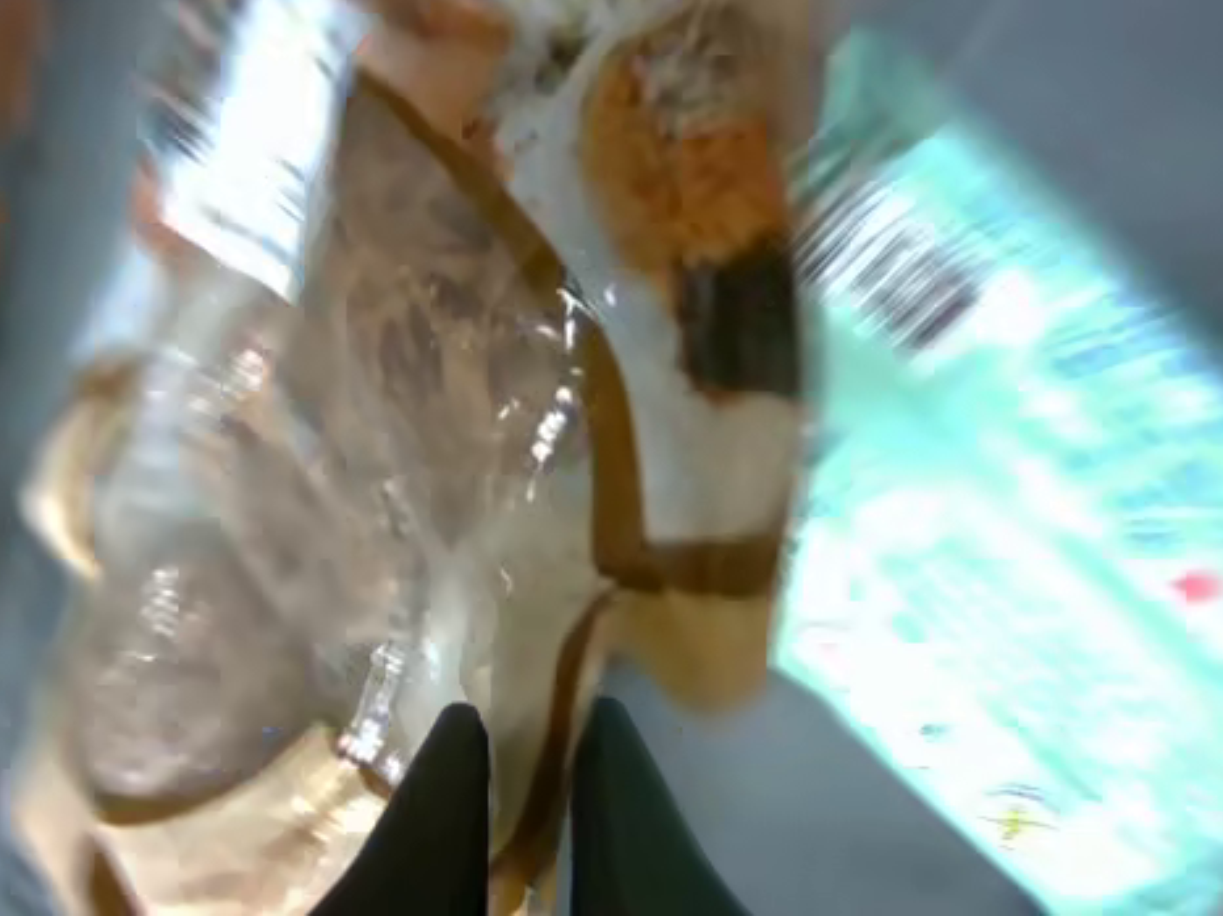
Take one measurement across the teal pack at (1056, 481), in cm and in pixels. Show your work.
Physical size ≈ 7.4 cm
Opposite edges: (838, 715), (1195, 334)
Size in the image = √((1195 − 838)² + (715 − 334)²) = 522 px
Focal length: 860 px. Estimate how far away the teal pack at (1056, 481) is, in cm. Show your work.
Distance = focal length × physical size ÷ size in the image = 860 × 7.4 ÷ 522 = 12.2 cm
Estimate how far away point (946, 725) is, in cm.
13.2
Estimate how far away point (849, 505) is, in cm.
12.6
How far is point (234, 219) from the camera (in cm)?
14.2
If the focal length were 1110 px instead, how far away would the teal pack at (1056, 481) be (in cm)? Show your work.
Distance = focal length × physical size ÷ size in the image = 1110 × 7.4 ÷ 522 = 15.7 cm
